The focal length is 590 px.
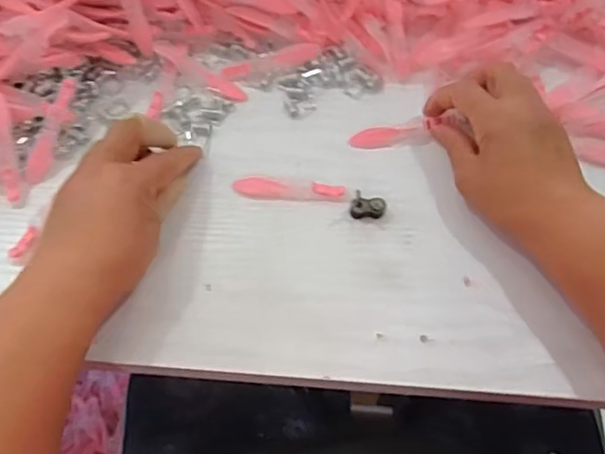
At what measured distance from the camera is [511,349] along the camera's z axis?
36.5 cm

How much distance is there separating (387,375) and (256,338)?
0.082 m

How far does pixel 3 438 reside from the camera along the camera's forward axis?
29.4cm

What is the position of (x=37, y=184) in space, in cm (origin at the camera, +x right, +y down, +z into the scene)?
(-18.8, -3.1, 41.7)

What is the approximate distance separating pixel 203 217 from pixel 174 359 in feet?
0.316

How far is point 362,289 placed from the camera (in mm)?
384

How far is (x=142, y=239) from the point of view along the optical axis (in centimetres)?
36.3

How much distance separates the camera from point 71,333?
329mm

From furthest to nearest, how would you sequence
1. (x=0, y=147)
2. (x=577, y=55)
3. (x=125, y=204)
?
(x=577, y=55), (x=0, y=147), (x=125, y=204)

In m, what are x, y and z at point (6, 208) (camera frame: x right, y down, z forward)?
(-0.207, -0.013, 0.412)

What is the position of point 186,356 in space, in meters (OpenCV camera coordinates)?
(-0.071, 0.079, 0.368)

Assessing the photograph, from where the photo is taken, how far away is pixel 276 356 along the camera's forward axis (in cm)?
36.7

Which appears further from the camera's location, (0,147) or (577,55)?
(577,55)

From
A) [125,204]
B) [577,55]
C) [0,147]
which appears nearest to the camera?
[125,204]

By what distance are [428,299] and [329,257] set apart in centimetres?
6.9

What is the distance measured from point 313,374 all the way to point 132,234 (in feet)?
0.451

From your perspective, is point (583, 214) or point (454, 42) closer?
point (583, 214)

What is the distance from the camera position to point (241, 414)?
49.6cm

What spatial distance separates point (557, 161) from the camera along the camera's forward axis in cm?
36.9

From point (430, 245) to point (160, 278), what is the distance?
0.589ft

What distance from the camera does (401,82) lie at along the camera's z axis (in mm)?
458

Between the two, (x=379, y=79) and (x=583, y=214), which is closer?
(x=583, y=214)

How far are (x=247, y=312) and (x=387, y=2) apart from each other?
262mm
